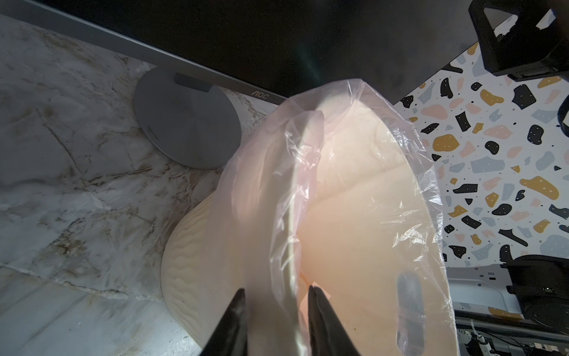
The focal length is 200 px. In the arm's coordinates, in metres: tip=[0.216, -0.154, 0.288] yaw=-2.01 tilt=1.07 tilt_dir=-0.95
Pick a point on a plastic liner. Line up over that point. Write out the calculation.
Plastic liner: at (368, 221)
Where the gripper would land: (151, 284)
Error right in the picture ≈ 0.196 m
Error up in the picture ≈ 0.072 m
Picture right, in the arm's axes = (cos(yaw), sin(yaw)) = (cos(-2.01), sin(-2.01)) = (-0.425, -0.905)
Picture up, in the arm's axes = (-sin(yaw), cos(yaw)) = (0.905, -0.425)
Move = error right × picture right + error up × picture up = 0.196 × (-0.425, -0.905) + 0.072 × (0.905, -0.425) = (-0.018, -0.208) m
New position = tip + move = (0.216, -0.154) + (-0.018, -0.208) = (0.198, -0.362) m
Length of the move = √((-0.018)² + (-0.208)²) = 0.209 m
Lined up before moving (within 0.02 m)? 0.209 ≥ 0.02, so no
